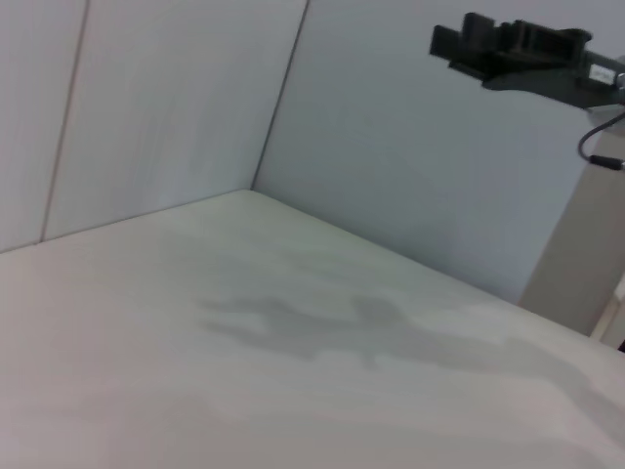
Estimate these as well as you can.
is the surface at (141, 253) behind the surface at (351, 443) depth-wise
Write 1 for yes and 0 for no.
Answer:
1
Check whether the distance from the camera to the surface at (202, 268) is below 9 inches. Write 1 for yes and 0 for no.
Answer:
0
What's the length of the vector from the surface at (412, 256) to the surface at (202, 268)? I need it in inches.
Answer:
13.2 inches.
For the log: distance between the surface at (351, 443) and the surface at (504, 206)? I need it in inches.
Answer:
17.7 inches.
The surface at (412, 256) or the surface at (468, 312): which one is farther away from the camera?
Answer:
The surface at (412, 256).
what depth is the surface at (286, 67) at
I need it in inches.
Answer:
30.4 inches.
